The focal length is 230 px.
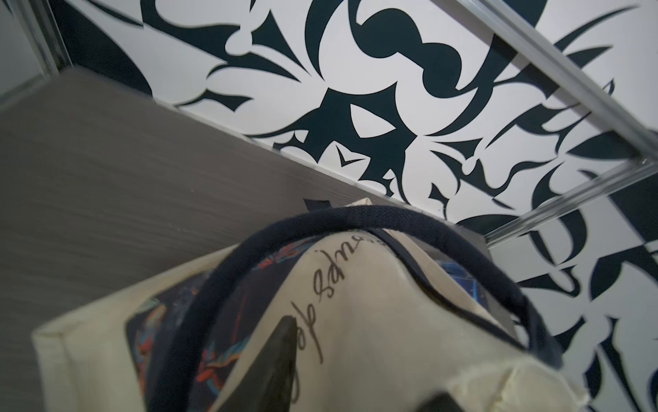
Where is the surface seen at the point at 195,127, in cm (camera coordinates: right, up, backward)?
(-29.2, 13.9, -47.9)

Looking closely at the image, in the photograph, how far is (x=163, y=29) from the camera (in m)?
0.404

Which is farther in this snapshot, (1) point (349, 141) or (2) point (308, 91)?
(1) point (349, 141)

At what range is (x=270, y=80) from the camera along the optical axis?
0.461m

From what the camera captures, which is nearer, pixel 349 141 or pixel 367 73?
pixel 367 73

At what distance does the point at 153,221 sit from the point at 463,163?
0.666 metres

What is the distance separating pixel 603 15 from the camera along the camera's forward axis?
14.09 inches

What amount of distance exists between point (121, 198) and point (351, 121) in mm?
433

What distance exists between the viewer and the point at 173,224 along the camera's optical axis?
0.370 meters

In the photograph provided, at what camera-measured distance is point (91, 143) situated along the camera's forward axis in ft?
1.230

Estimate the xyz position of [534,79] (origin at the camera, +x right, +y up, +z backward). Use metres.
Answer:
(0.380, 0.212, -0.437)

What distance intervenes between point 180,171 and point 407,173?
1.699 ft

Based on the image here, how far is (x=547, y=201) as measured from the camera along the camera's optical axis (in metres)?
0.677

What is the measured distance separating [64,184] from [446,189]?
0.781 metres

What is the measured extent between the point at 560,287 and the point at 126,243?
38.10 inches

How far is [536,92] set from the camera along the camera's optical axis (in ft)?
1.487

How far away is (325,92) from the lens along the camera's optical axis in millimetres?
472

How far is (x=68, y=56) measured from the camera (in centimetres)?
43.8

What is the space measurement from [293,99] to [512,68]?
42.3 centimetres

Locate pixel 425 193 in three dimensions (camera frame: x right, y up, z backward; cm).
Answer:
(26.5, 1.4, -67.2)
